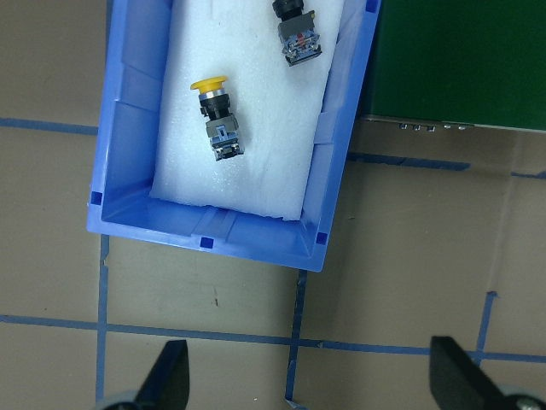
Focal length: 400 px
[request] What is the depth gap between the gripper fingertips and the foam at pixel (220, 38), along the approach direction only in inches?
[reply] Approximately 10.4 inches.
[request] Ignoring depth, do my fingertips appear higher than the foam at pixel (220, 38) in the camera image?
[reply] No.
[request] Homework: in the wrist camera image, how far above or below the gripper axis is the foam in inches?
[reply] Up 7.8 inches.
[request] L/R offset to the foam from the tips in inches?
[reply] Left 2.7 inches.
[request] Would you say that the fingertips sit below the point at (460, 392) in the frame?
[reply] No.
